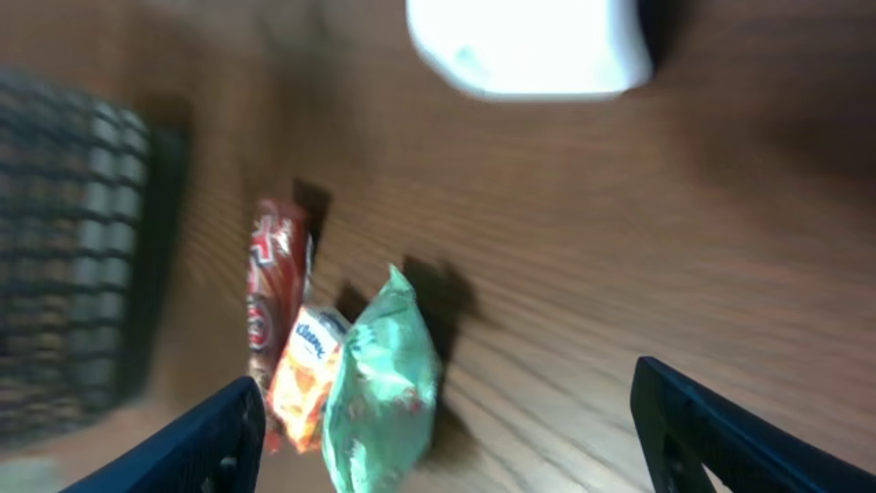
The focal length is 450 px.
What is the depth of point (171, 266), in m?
0.466
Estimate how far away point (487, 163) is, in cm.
22.6
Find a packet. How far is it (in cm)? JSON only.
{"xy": [385, 390], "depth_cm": 21.6}
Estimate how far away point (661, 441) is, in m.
0.086
